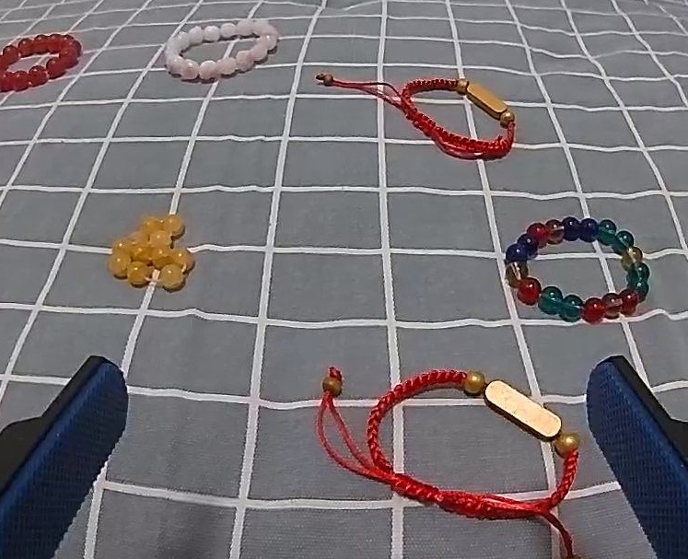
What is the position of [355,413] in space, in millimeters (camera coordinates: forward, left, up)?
(192, -4, -46)

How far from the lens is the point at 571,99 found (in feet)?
1.02

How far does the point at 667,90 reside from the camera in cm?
31.4

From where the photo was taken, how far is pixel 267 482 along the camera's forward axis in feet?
0.58

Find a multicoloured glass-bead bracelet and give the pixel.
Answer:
(577, 268)

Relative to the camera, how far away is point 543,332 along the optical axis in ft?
0.70

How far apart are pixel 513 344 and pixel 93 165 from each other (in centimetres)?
22.5

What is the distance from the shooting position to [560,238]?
0.803ft

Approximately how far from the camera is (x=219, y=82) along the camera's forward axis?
1.064ft

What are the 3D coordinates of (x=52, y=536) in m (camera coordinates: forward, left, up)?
(0.078, 0.047, -0.044)

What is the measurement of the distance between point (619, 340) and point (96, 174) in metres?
0.26

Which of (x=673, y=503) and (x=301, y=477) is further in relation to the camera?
(x=301, y=477)

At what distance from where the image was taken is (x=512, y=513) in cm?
16.1

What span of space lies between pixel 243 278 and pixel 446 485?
0.12 m

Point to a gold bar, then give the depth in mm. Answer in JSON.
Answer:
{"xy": [524, 410], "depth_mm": 183}

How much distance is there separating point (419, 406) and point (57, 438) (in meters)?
0.13

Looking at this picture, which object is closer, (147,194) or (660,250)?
(660,250)

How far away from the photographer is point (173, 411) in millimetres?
192

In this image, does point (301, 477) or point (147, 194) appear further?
point (147, 194)
